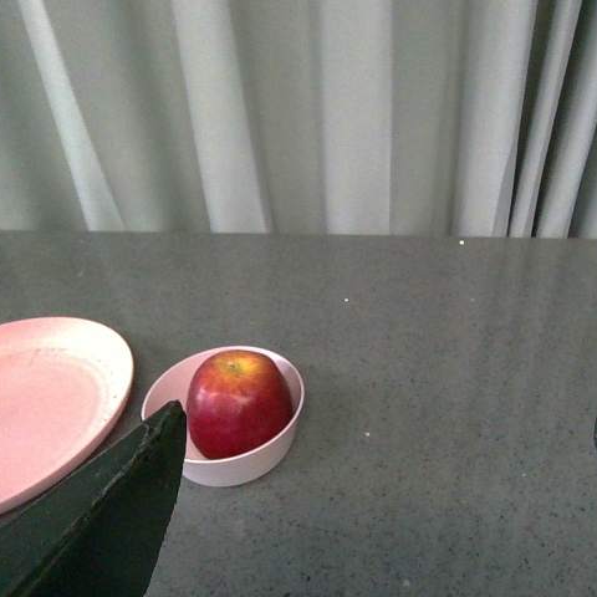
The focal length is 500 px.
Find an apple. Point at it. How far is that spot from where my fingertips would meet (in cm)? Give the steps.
Where the fingertips would meet: pixel (388, 415), depth: about 10.0 cm
Apple: pixel (240, 397), depth: about 34.8 cm
Forward = object depth - fingertip depth = 34.8 - 10.0 = 24.8 cm
Right of the fingertips: about -8.5 cm
Down from the fingertips: about 4.3 cm
Total distance = sqrt(forward^2 + right^2 + down^2) = sqrt(24.8^2 + (-8.5)^2 + 4.3^2) = 26.6 cm
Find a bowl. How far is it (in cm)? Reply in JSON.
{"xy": [231, 472], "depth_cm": 34.9}
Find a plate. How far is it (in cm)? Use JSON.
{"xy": [41, 384], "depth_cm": 45.4}
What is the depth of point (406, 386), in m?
0.455
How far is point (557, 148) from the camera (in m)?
0.630
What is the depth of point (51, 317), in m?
0.506
